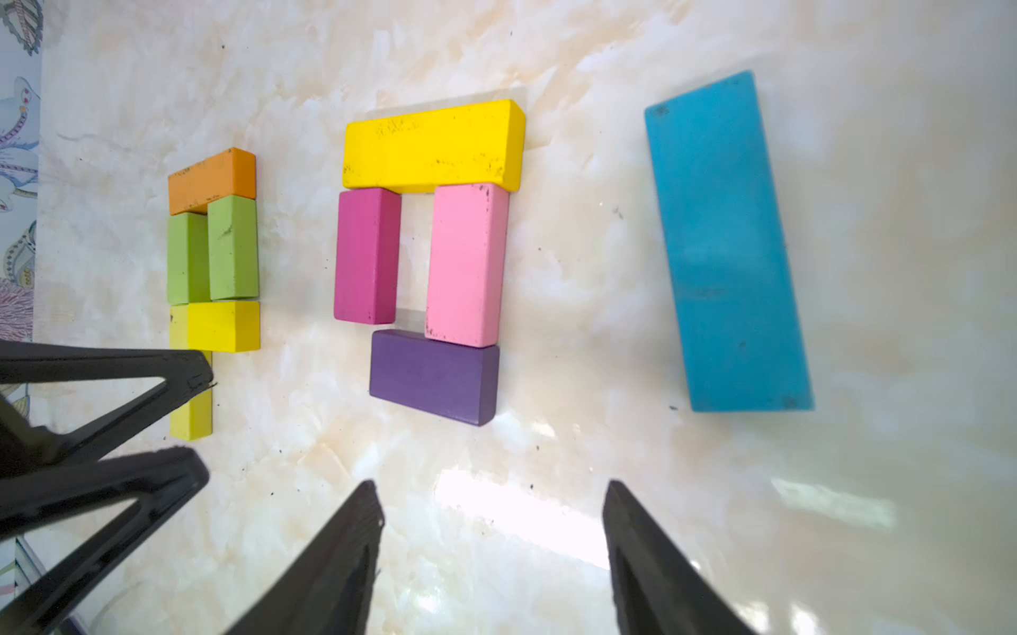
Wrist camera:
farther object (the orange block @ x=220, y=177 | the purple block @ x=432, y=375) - the orange block
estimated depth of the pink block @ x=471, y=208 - 14.2 centimeters
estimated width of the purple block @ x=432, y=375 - 2.9 centimeters
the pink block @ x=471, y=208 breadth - 3.0 centimeters
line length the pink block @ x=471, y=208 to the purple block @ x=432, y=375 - 6.7 centimeters
